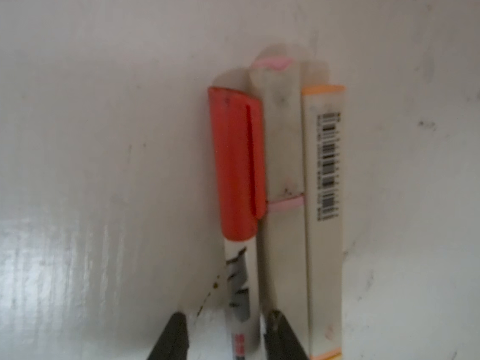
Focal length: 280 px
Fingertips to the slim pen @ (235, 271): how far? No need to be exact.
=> It's 2 centimeters.
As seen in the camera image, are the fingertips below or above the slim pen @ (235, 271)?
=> The fingertips appear below the slim pen @ (235, 271) in the camera image.
